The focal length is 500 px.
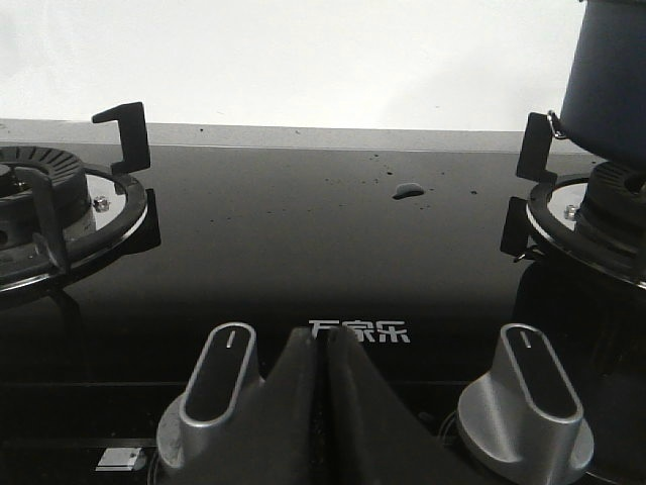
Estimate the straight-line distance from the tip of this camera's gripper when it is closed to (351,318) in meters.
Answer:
0.130

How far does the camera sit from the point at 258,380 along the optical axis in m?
0.161

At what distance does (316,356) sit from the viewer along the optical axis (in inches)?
3.89

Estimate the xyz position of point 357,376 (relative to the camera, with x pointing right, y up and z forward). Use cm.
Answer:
(0.6, -2.8, 8.9)

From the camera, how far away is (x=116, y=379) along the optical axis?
206 mm

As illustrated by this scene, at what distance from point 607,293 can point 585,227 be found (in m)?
0.056

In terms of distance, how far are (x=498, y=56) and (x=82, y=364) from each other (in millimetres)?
486

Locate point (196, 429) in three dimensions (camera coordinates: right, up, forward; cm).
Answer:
(-3.4, -5.6, 13.5)

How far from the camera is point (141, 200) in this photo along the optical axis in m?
0.336

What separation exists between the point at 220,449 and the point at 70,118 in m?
0.558

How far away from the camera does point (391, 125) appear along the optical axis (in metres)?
0.558

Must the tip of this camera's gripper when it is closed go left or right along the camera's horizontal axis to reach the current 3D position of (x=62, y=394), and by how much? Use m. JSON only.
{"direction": "left", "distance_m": 0.103}

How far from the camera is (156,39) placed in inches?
19.97

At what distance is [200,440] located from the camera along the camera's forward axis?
13.6 cm

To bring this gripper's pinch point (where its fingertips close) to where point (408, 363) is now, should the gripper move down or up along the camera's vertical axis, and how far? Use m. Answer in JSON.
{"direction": "down", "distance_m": 0.028}

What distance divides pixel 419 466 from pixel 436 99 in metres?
0.521

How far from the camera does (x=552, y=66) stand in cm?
53.4

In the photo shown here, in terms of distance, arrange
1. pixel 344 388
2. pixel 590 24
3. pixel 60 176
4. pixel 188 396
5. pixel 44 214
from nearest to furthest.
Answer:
pixel 344 388, pixel 188 396, pixel 44 214, pixel 590 24, pixel 60 176

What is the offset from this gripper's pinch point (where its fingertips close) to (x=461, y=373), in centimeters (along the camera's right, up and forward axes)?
(5.9, -3.1, 9.7)

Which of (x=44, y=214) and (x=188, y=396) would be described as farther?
(x=44, y=214)

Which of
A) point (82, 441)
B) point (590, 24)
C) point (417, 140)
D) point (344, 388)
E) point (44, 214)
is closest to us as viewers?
point (344, 388)

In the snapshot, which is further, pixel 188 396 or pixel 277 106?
pixel 277 106

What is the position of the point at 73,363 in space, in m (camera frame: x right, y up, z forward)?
(-0.107, -0.060, 0.214)

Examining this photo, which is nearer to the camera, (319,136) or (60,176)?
(60,176)

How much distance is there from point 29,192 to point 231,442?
0.872 feet

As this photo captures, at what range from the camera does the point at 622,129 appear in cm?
26.4

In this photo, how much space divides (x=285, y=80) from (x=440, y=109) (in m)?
0.174
